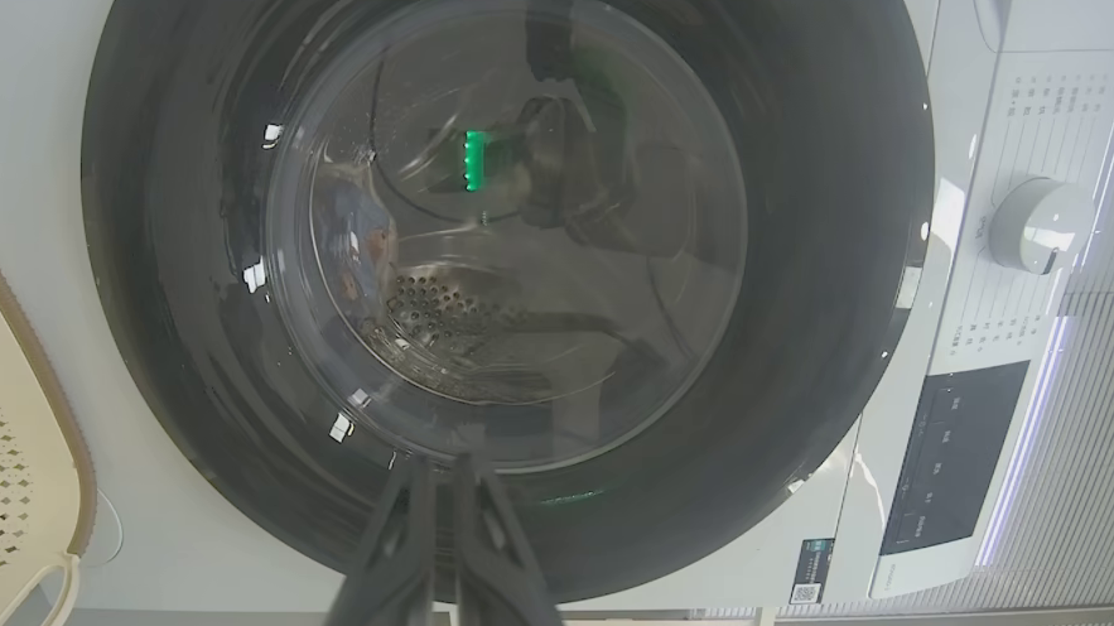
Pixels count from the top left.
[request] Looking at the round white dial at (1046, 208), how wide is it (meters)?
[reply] 0.054 m
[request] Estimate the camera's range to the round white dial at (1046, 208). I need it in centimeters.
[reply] 36.3 cm
